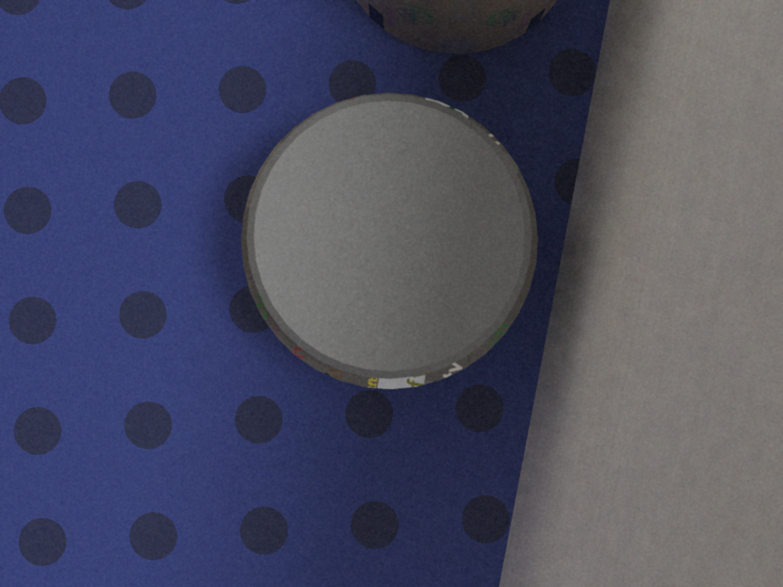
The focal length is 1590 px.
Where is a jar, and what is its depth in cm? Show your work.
Location: (389, 241)
Edges: (285, 136), (493, 345)
Apparent size = √((493 − 285)² + (345 − 136)²) = 295 px
Real size ≈ 7.8 cm
Depth = focal length × real size / apparent size = 1590 × 7.8 / 295 = 42.0 cm
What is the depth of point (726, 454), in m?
0.213
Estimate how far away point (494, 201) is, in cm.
40.4
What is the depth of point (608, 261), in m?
0.379
